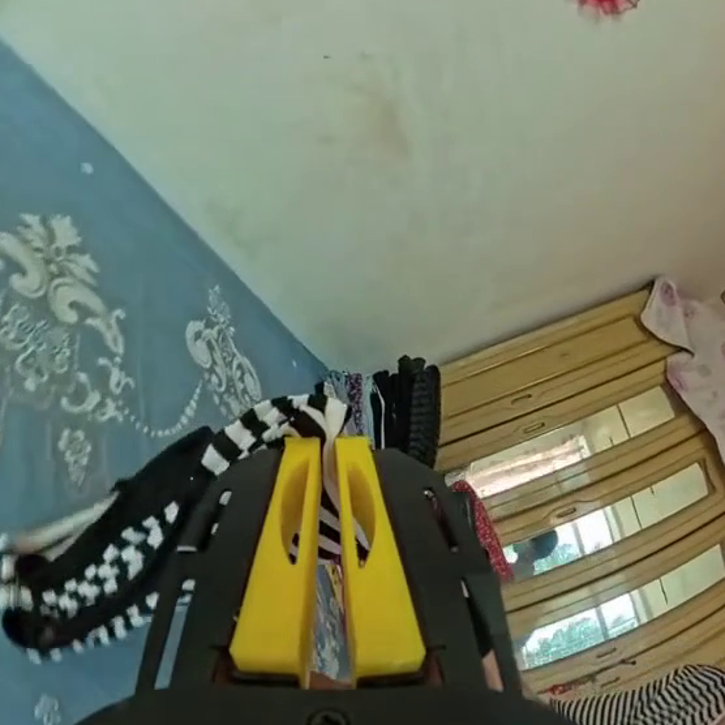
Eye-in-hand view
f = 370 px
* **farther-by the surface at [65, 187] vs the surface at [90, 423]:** 78 mm.
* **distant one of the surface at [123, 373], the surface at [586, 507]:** The surface at [586, 507].
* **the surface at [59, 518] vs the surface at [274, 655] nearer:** The surface at [274, 655].
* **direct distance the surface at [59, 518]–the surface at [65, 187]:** 461 mm.
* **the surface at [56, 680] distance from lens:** 139 mm.
